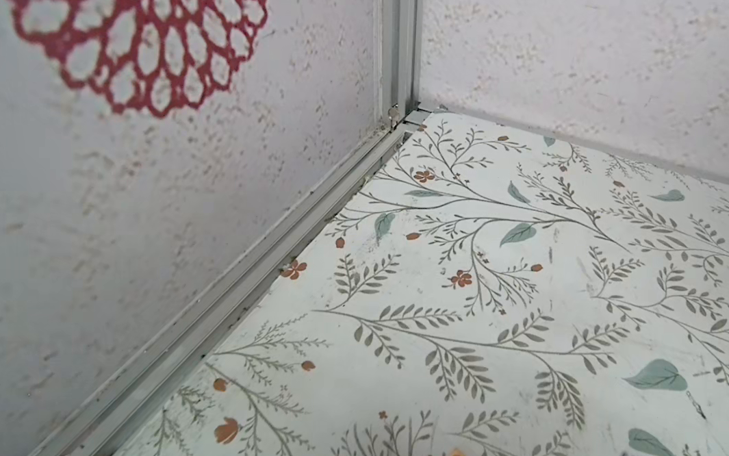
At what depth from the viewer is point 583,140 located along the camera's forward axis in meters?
0.416

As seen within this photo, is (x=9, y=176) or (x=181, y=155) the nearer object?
(x=9, y=176)

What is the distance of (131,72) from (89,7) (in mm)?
34

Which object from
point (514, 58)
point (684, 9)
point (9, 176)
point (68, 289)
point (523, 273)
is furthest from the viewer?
point (514, 58)

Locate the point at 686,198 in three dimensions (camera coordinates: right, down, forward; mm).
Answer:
(254, -22, 338)

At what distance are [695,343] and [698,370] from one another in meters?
0.018

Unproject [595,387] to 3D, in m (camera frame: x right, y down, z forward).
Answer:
(0.120, 0.078, 0.228)

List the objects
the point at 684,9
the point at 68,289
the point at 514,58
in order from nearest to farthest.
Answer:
the point at 68,289 → the point at 684,9 → the point at 514,58

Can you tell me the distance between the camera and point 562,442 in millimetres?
209

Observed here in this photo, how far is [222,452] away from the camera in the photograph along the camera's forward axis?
218mm

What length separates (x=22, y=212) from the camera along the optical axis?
0.759 ft

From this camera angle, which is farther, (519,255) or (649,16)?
(649,16)

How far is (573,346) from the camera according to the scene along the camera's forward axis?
0.807ft

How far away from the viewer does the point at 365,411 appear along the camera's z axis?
0.744 ft

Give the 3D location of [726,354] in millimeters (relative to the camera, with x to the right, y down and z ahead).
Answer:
(202, 66, 237)

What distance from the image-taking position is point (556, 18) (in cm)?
39.7

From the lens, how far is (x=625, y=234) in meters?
0.310

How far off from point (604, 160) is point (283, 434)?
326 millimetres

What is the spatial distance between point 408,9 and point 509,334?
0.328 m

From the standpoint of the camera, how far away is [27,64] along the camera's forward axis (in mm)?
214

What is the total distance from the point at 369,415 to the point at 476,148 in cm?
24.9

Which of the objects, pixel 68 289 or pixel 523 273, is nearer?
pixel 68 289

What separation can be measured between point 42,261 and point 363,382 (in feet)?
0.558
